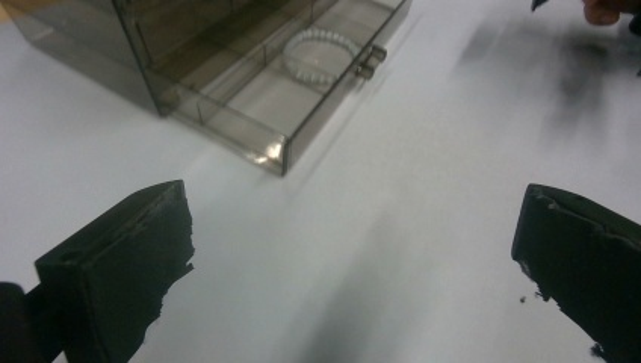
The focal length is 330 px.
Q1. If you stretched a string from the surface at (68, 185) straight to the surface at (65, 201), how long would it be? Answer in a sentence.
A1. I'd say 1.1cm.

Q2. The surface at (563, 226) or the surface at (241, 319): which one is farther away from the camera? Answer in a sentence.
A2. The surface at (241, 319) is further.

Q3. Find the drawer handle. Give the pixel, then the depth in cm. Write 'null' for anything that's not in the picture.
A3. (366, 62), 24.0cm

